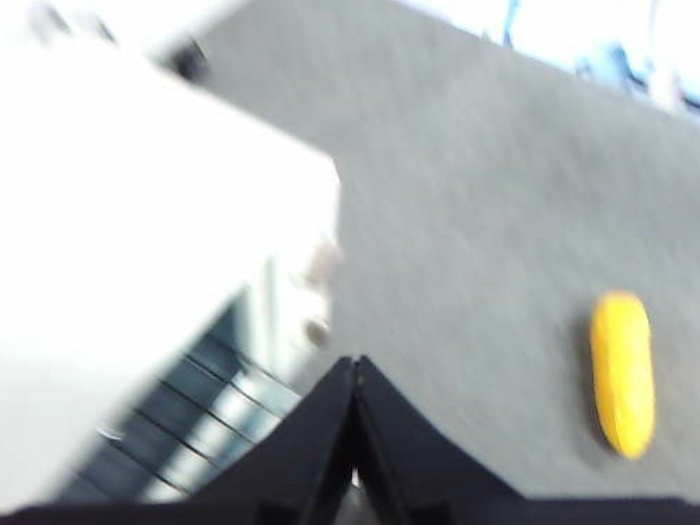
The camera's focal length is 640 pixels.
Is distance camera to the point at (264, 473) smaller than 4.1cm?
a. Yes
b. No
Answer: b.
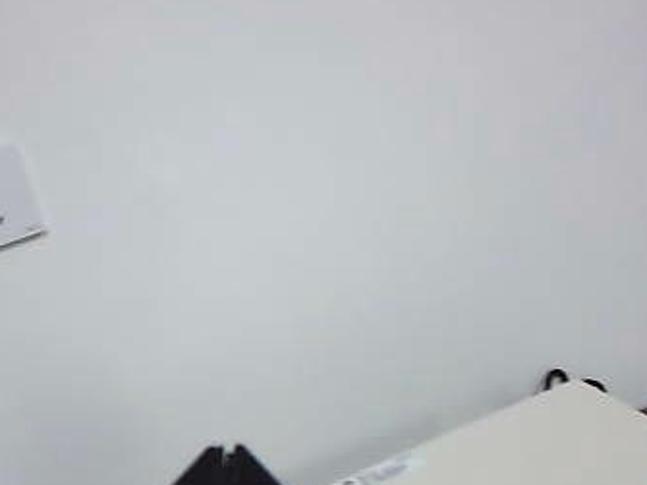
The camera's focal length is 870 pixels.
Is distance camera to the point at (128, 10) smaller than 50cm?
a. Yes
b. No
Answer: b.
